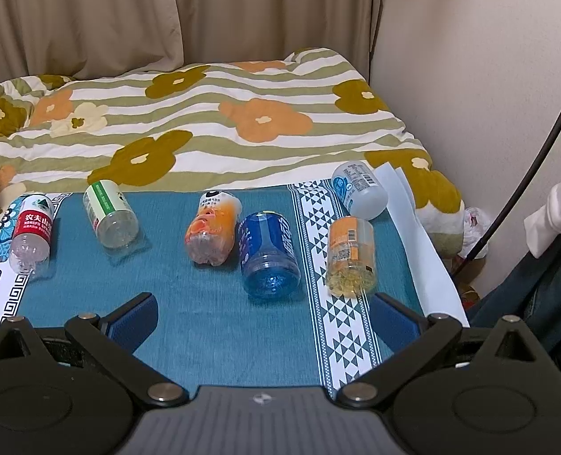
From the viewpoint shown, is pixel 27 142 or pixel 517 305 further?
pixel 27 142

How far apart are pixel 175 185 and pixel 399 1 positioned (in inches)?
44.92

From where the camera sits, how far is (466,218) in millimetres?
835

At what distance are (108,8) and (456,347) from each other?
1690 millimetres

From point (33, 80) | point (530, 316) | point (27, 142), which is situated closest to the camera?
point (530, 316)

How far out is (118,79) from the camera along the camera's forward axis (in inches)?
49.02

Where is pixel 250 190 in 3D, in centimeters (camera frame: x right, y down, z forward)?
(-4.8, -6.0, 53.0)

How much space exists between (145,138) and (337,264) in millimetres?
788

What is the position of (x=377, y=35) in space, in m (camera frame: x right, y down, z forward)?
(0.468, -0.887, 1.310)

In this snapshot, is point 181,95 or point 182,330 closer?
point 182,330

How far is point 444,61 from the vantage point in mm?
890

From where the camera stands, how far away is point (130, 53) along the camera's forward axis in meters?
1.32

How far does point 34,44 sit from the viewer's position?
3.744 ft

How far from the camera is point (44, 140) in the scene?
0.94 m

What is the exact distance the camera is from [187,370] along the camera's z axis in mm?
318

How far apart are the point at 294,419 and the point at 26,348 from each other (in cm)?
6.8

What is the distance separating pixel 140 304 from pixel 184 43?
5.068ft

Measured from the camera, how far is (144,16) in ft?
3.89

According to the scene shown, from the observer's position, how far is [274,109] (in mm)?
1047

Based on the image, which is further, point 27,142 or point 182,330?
point 27,142

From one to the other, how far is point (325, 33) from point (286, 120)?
32.70 inches

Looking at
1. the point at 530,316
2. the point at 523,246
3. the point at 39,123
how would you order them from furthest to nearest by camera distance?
1. the point at 39,123
2. the point at 523,246
3. the point at 530,316

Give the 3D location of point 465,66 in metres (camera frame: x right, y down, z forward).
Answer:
(0.566, -0.476, 0.798)
